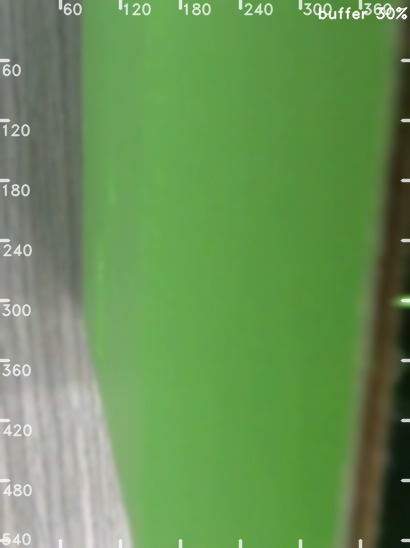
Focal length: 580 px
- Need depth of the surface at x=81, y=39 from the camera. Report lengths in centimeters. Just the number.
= 13.4
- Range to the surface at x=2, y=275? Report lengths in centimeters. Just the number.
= 13.8
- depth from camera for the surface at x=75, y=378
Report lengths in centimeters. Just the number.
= 14.9
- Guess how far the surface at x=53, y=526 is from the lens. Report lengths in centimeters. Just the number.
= 15.5
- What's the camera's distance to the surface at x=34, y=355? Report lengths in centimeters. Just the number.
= 14.4
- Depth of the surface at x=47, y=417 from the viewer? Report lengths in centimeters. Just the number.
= 14.8
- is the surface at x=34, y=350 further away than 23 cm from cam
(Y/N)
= N
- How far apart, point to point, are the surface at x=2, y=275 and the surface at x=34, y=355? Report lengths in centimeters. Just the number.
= 2.2
